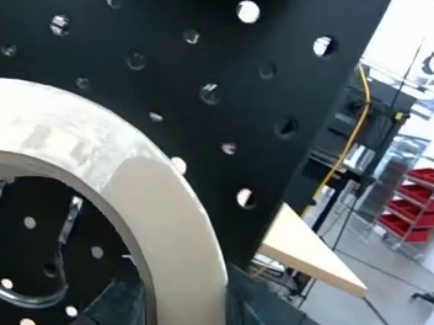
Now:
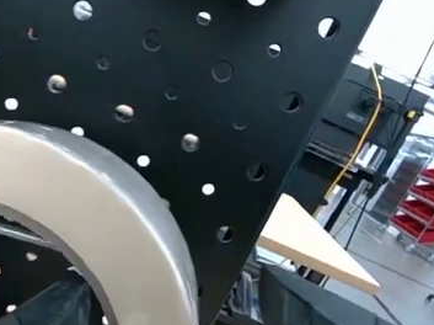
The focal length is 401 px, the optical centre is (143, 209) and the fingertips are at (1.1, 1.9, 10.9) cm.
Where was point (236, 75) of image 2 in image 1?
[227, 96]
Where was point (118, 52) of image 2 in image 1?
[101, 70]
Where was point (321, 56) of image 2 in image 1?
[317, 75]
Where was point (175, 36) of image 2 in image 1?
[161, 54]
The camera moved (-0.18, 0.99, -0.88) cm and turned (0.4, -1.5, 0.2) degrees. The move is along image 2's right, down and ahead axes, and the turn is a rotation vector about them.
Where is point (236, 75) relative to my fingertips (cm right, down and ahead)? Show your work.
Same point in image 1: (227, 96)
Lens distortion: small
With the camera's turn undone = (227, 96) rotated by (-0.4, 1.5, -0.2) degrees = (237, 98)
Disparity in y = 98 - 75 = 23 px
Pixels from centre = 98 - 209 = -111 px
Depth = (focal length * move down - pixels from centre * move ahead) / disparity = (401 * 0.99 - (-111) * (-0.88)) / 23 = (396.99 - 97.68) / 23 = 299.31 / 23 = 13.0 cm
Right of the camera = (x - centre x) * depth / focal length = (236 - 143) * 13.0 / 401 = 3.0 cm
Down from the camera = (y - centre y) * depth / focal length = (75 - 209) * 13.0 / 401 = -4.3 cm
From the fingertips = (right, down, depth) - fingertips = (3.0, -4.3, 13.0) - (1.1, 1.9, 10.9) = (1.9, -6.2, 2.1) cm
Would the fingertips close on that exact spot? no
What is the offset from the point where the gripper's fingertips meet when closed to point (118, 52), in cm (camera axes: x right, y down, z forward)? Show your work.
Same point in image 1: (101, 70)
Lens distortion: small
With the camera's turn undone = (101, 70) rotated by (-0.4, 1.5, -0.2) degrees = (111, 74)
Disparity in y = 74 - 52 = 22 px
Pixels from centre = 74 - 209 = -135 px
Depth = (focal length * move down - pixels from centre * move ahead) / disparity = (401 * 0.99 - (-135) * (-0.88)) / 22 = (396.99 - 118.8) / 22 = 278.19 / 22 = 12.6 cm
Right of the camera = (x - centre x) * depth / focal length = (118 - 143) * 12.6 / 401 = -0.8 cm
Down from the camera = (y - centre y) * depth / focal length = (52 - 209) * 12.6 / 401 = -4.9 cm
From the fingertips = (right, down, depth) - fingertips = (-0.8, -4.9, 12.6) - (1.1, 1.9, 10.9) = (-1.9, -6.8, 1.7) cm
Would the fingertips close on that exact spot? no
